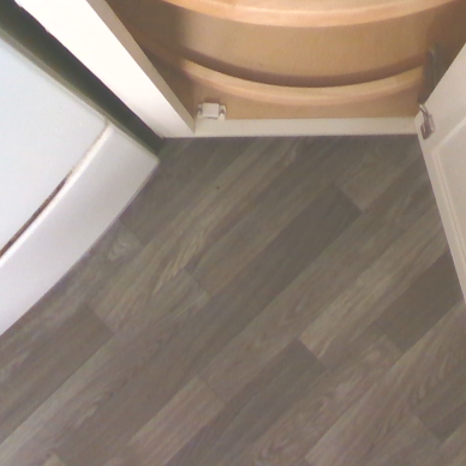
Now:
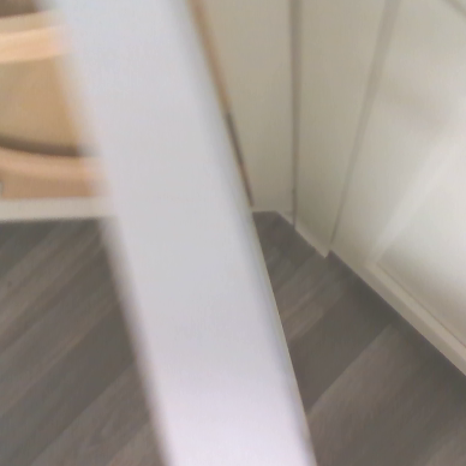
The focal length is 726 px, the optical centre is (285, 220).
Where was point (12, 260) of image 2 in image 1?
[219, 168]
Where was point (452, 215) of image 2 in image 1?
out of view
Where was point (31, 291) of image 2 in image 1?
[236, 194]
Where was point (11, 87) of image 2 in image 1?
[240, 24]
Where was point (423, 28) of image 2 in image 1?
out of view
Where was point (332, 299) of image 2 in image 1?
out of view
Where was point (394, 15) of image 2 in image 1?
out of view
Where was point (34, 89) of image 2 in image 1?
[259, 26]
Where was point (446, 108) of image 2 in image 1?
out of view
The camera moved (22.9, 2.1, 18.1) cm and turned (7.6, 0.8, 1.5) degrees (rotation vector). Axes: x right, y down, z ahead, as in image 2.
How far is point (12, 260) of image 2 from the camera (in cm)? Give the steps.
Same point in image 1: (219, 168)
Lens distortion: small
Without the rotation = (219, 168) rotated by (-7.6, -0.8, -1.5) degrees = (209, 266)
Parallax in x = 209 - 12 = 197 px
Pixels from centre = 209 - 285 = -76 px
Depth = (focal length × move right - pixels from centre × move ahead) / parallax = (726 × 22.9 - (-76) × 18.1) / 197 = (16625.4 - (-1375.6)) / 197 = 18001 / 197 = 91.4 cm
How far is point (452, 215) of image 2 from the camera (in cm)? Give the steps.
Same point in image 1: out of view, so can't triangulate
Depth ≈ 46.7 cm
